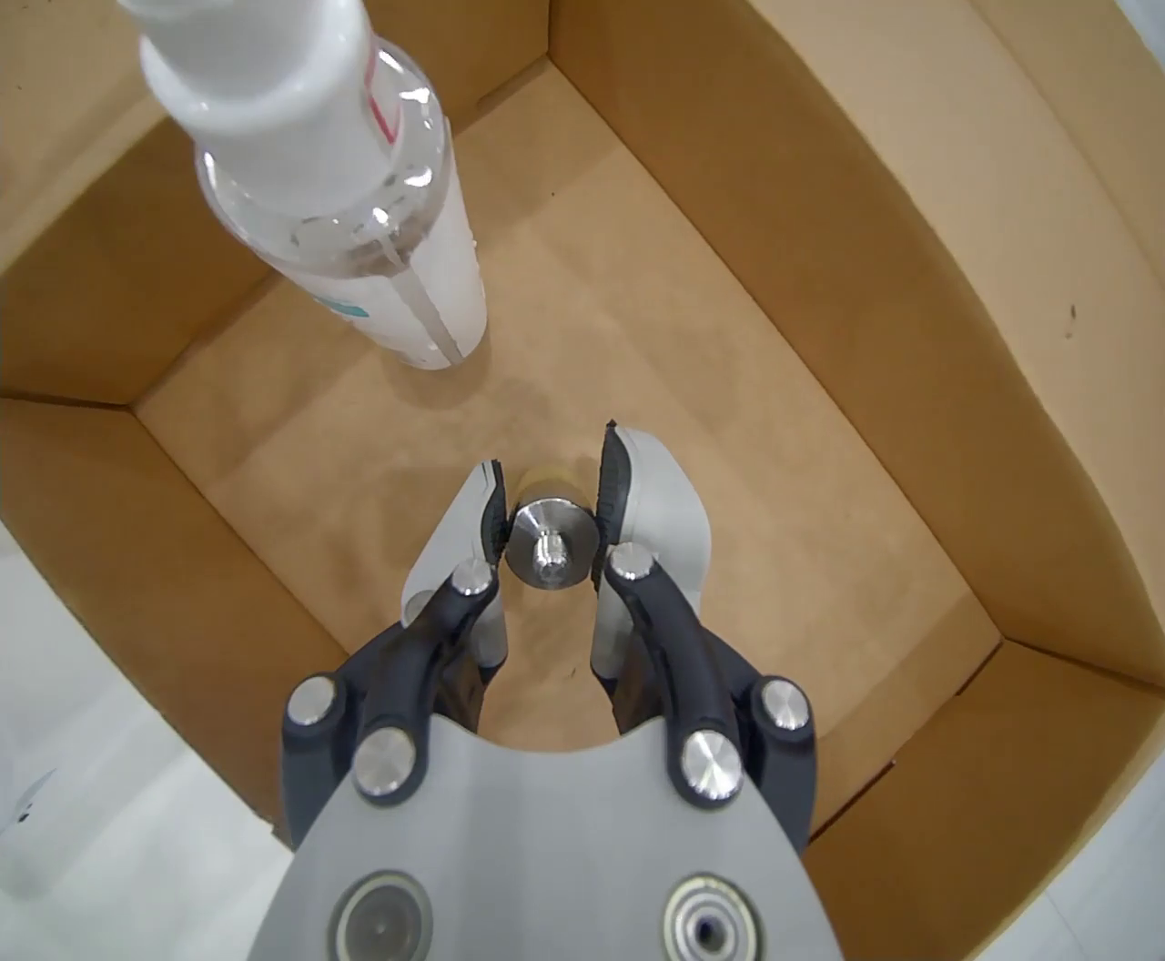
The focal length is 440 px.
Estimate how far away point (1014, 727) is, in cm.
14.9
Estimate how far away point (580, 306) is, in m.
0.162
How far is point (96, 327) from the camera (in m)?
0.121
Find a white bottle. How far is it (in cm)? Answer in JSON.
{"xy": [321, 135], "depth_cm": 5.1}
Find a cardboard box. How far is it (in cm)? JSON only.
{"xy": [859, 255], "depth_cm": 12.0}
